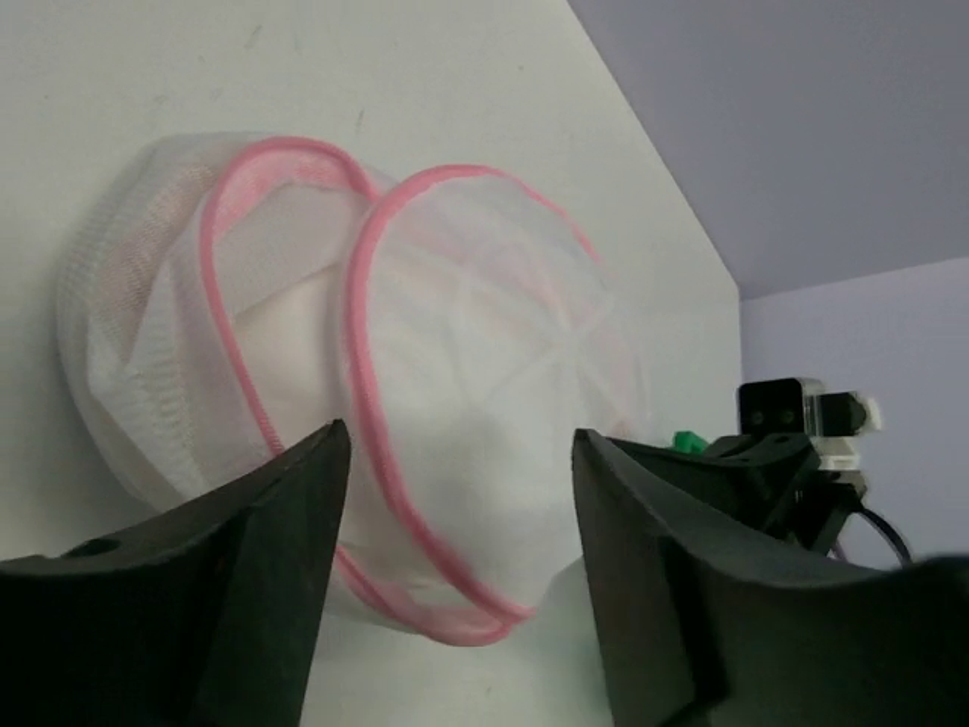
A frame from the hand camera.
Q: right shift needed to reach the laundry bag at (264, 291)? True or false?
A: false
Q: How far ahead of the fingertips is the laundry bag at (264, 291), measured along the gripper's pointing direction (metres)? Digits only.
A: 0.040
